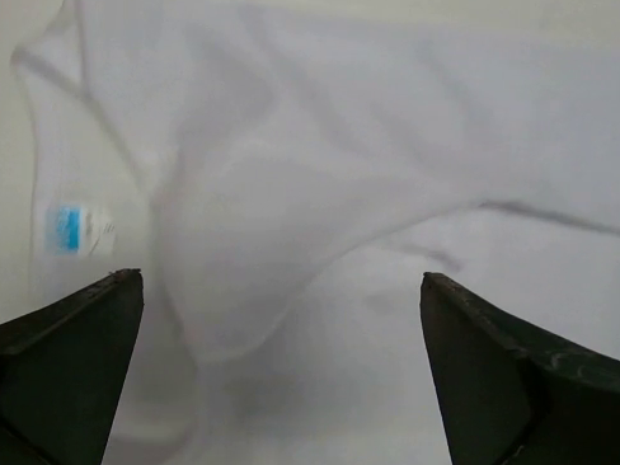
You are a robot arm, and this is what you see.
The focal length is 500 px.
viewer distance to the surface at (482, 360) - 10.0 cm
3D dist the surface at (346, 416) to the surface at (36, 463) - 19.1 cm
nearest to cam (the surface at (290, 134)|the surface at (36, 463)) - the surface at (36, 463)
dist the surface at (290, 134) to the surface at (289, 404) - 13.8 cm
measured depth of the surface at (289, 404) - 25.5 cm
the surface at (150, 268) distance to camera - 24.1 cm
